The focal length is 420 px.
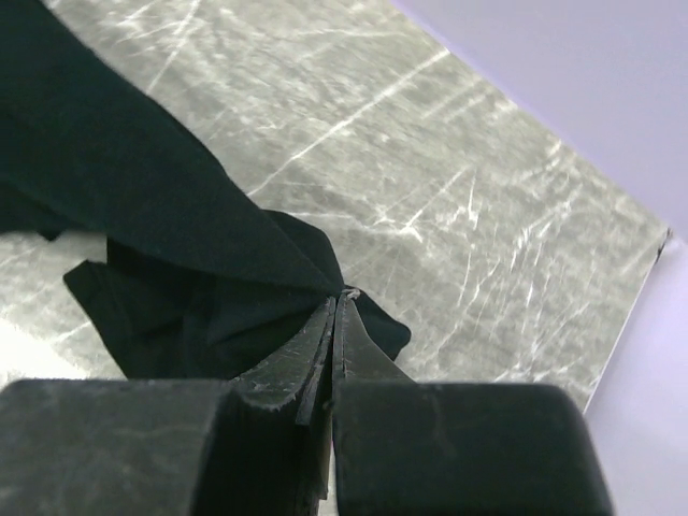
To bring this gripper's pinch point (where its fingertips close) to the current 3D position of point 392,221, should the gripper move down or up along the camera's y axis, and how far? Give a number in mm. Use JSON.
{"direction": "up", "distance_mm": 51}

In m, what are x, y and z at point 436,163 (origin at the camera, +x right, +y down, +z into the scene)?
(0.086, -0.094, 0.432)

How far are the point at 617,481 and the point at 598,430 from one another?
0.054m

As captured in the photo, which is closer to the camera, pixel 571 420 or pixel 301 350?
pixel 571 420

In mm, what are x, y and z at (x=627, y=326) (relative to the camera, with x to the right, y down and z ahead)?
(297, 76, 452)

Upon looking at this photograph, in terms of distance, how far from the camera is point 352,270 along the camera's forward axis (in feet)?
1.296

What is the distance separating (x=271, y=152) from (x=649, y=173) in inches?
15.59

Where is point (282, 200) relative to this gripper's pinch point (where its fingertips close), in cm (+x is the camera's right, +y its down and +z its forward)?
(-5.9, -7.0, 24.2)

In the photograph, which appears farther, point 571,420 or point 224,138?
point 224,138

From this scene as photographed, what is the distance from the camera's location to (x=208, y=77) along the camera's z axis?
394 mm

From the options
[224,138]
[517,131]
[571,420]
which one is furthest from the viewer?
[517,131]

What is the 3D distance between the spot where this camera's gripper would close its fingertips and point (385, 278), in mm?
254

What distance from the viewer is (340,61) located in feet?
1.399

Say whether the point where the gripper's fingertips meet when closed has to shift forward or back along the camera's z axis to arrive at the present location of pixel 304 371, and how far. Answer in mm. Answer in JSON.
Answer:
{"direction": "back", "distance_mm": 64}

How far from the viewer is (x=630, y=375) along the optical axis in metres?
0.438

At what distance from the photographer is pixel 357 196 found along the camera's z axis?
407 millimetres

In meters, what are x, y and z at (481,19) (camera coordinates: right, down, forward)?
(0.127, -0.232, 0.412)

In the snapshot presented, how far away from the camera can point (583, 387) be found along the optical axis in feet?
1.406

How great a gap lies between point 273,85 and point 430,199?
189mm

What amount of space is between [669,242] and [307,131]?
0.429 m

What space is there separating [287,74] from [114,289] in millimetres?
253

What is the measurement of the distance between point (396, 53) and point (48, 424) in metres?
0.473

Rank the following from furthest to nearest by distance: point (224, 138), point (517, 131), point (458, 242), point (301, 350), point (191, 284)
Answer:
1. point (517, 131)
2. point (458, 242)
3. point (224, 138)
4. point (191, 284)
5. point (301, 350)

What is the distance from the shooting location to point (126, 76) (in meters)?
0.379

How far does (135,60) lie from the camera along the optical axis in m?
0.382

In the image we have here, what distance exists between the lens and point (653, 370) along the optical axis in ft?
1.381
